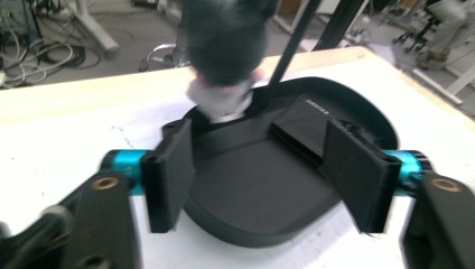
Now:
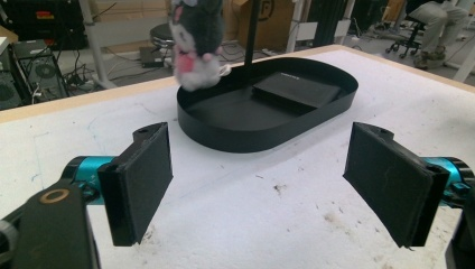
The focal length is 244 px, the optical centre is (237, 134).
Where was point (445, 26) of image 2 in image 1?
[458, 28]
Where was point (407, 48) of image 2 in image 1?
[414, 43]
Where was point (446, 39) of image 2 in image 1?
[455, 42]
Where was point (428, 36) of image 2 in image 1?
[440, 36]
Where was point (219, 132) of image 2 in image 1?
[227, 229]
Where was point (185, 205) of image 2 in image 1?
out of view
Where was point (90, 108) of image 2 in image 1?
[44, 129]
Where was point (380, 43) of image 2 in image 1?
[389, 29]
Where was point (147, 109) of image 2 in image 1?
[128, 142]
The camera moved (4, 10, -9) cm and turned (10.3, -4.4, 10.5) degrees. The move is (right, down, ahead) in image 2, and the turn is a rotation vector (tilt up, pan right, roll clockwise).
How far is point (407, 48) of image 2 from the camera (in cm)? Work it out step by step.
Match in image 1: (414, 43)
Lens distortion: small
Without the rotation = (414, 43) rotated by (-10.3, 4.4, -10.5) degrees = (416, 55)
Parallax in x = 416 − 407 = 9 px, too small to triangulate
Depth by eye ≈ 294.2 cm
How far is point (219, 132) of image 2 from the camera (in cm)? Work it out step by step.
Match in image 1: (227, 229)
Lens distortion: small
Without the rotation = (227, 229) rotated by (-10.3, 4.4, -10.5) degrees = (269, 283)
Parallax in y = 283 − 132 = 151 px
Pixels from centre = 283 − 134 = 149 px
Depth = (focal length × move down − pixels from centre × move ahead) / parallax = (244 × 10 − 149 × (-9)) / 151 = (2440 − (-1341)) / 151 = 3781 / 151 = 25.0 cm
